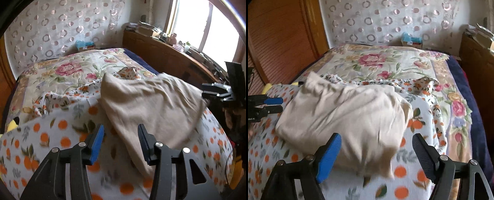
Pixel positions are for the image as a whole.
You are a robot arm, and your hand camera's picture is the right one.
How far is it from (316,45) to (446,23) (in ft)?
6.080

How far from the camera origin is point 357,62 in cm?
102.5

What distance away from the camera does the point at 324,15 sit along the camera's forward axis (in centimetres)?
157.4

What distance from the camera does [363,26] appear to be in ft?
5.432

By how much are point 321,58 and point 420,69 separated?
40.75 inches

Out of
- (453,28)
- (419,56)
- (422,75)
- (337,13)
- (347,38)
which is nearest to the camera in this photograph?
(422,75)

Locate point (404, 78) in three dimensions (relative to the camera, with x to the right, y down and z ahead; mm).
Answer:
(235, -154, 768)

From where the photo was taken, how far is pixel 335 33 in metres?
1.831

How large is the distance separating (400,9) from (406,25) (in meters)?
0.291

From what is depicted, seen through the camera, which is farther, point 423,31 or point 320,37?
point 320,37

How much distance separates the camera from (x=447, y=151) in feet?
1.299

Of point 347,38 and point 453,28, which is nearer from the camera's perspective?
point 453,28

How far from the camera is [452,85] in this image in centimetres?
67.2

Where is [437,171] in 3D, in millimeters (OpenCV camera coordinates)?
(46, 50, 57)

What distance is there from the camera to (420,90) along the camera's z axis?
2.161ft

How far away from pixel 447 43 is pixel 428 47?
0.363m

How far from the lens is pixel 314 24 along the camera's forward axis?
1470 millimetres

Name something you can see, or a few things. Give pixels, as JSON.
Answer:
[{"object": "garment", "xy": [344, 115]}, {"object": "wooden wardrobe", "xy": [276, 34]}]
